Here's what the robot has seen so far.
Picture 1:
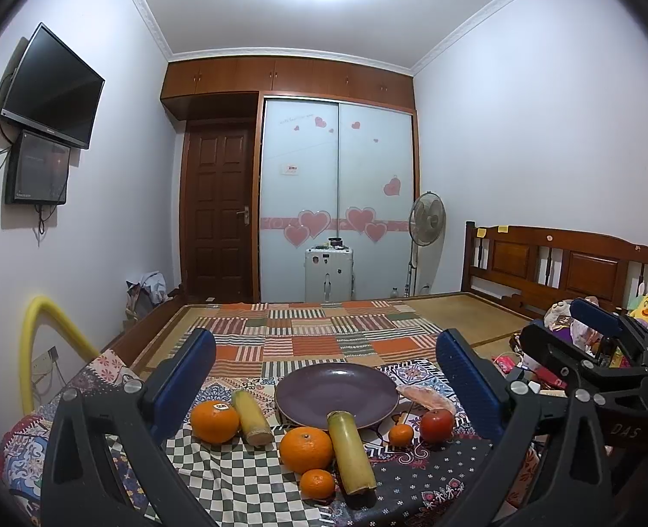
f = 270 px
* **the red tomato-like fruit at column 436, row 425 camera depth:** 27.2 cm
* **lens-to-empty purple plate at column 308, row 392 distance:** 40.8 cm
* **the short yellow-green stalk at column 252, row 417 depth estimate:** 30.6 cm
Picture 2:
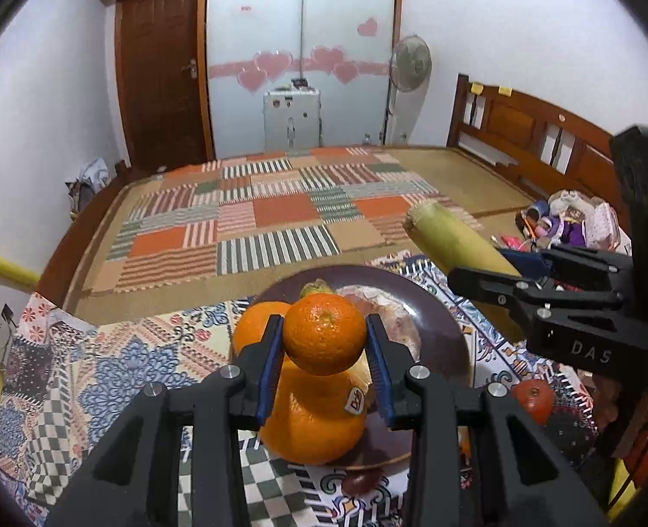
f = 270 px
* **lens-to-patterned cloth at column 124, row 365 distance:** 19.6 cm
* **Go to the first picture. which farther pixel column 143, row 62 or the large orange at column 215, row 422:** Pixel column 143, row 62
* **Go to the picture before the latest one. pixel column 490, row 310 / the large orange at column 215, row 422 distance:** 155.8 cm
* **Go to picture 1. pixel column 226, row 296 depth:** 282.6 cm
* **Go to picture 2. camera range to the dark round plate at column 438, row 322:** 22.2 cm
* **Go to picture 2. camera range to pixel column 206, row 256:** 60.5 cm
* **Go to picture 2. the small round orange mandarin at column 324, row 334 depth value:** 10.0 cm
